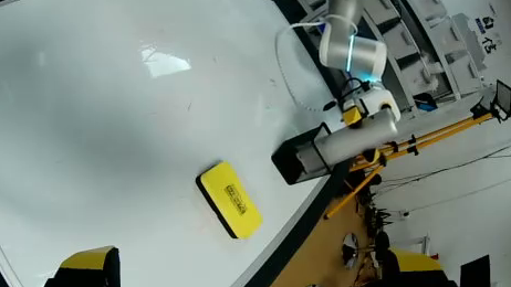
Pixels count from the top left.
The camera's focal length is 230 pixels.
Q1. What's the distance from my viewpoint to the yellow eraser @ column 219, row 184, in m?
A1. 0.312 meters or so.

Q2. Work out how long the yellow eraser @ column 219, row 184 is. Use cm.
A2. Around 10.9 centimeters long.

